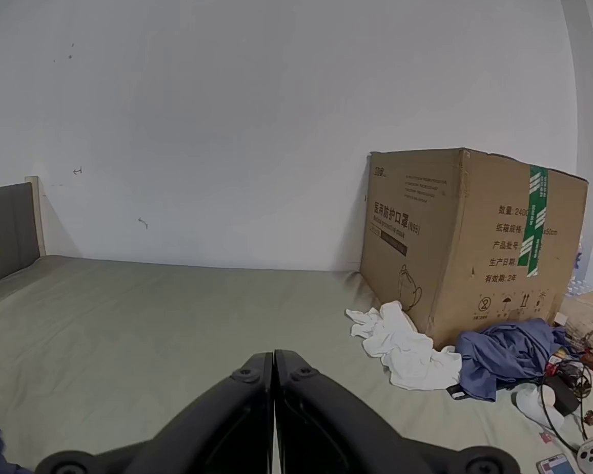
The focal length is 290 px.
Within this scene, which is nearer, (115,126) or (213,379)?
(213,379)

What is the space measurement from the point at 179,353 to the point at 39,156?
120.4 cm

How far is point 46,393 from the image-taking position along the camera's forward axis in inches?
14.48

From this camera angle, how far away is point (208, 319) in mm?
756

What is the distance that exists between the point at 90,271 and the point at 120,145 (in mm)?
533

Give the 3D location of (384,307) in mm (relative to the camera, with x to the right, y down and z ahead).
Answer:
(240, 191, 757)

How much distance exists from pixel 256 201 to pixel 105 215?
2.200 ft

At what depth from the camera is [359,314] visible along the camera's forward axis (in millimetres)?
808

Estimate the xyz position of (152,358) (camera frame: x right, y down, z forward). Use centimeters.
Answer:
(-31.6, 27.4, 56.1)

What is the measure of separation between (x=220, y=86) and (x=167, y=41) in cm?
31.4

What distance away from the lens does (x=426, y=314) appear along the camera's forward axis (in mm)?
656

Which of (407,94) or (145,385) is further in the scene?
(407,94)

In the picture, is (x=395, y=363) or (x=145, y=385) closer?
(x=145, y=385)

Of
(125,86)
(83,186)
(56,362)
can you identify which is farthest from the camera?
(83,186)

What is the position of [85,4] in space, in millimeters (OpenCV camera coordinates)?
(-969, -1089, 812)

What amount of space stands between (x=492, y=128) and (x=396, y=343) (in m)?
1.119

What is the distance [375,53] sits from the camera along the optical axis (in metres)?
1.006

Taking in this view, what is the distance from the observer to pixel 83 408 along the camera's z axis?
37.4 centimetres

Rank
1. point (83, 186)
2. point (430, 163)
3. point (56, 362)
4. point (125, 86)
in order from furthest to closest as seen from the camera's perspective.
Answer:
point (83, 186)
point (125, 86)
point (430, 163)
point (56, 362)

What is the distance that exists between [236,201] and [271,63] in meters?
0.567

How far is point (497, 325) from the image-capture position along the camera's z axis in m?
0.589

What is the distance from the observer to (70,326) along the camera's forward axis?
0.596m

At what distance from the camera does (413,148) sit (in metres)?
1.119
